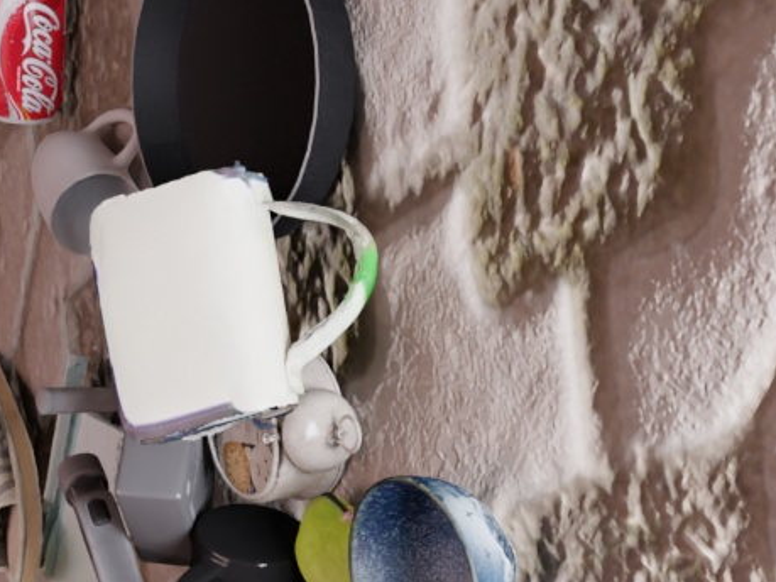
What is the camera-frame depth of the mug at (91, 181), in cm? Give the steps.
Edge pixels: (85, 126), (85, 257)
True size parallel to the image plane ~ 9.7 cm
Apparent size = 257 - 126 = 131 px
Focal length ~ 1550 px
Distance from the camera = focal length * true size / apparent size = 1550 * 9.7 / 131 = 114.8 cm
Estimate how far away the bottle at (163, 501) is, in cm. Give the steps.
Edge pixels: (174, 440), (174, 565)
True size parallel to the image plane ~ 8.7 cm
Apparent size = 565 - 440 = 125 px
Distance from the camera = focal length * true size / apparent size = 1550 * 8.7 / 125 = 107.9 cm
